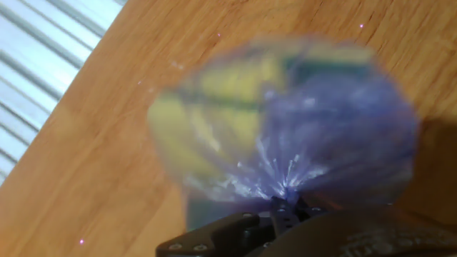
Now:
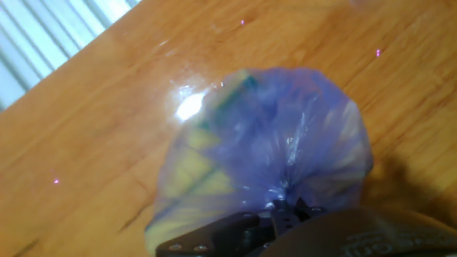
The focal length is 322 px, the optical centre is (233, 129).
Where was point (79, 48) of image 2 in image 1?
[35, 132]
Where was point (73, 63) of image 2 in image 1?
[34, 150]
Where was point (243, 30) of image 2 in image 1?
[209, 57]
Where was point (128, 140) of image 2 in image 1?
[117, 218]
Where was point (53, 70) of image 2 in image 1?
[15, 164]
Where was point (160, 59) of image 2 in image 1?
[126, 117]
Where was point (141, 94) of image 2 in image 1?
[116, 163]
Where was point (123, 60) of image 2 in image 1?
[86, 131]
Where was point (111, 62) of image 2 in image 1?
[74, 137]
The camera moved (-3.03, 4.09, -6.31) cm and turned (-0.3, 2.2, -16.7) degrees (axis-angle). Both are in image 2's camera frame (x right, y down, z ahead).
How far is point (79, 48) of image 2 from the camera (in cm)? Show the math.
In image 1: (35, 132)
Lens distortion: small
Without the rotation = (35, 132) rotated by (0.3, -2.2, 16.7) degrees = (26, 70)
Shift in x = 26 − 79 = -53 px
Pixels from centre = 26 − 233 = -207 px
Depth = (focal length × move right − pixels from centre × move ahead) ÷ shift = (322 × (-3.03) − (-207) × (-6.31)) ÷ (-53) = (-975.66 − 1306.17) ÷ (-53) = -2281.83 ÷ (-53) = 43.1 cm
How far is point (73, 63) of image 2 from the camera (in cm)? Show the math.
In image 1: (34, 150)
Lens distortion: small
Without the rotation = (34, 150) rotated by (0.3, -2.2, 16.7) degrees = (19, 87)
Shift in x = 19 − 73 = -54 px
Pixels from centre = 19 − 233 = -214 px
Depth = (focal length × move right − pixels from centre × move ahead) ÷ shift = (322 × (-3.03) − (-214) × (-6.31)) ÷ (-54) = (-975.66 − 1350.34) ÷ (-54) = -2326 ÷ (-54) = 43.1 cm
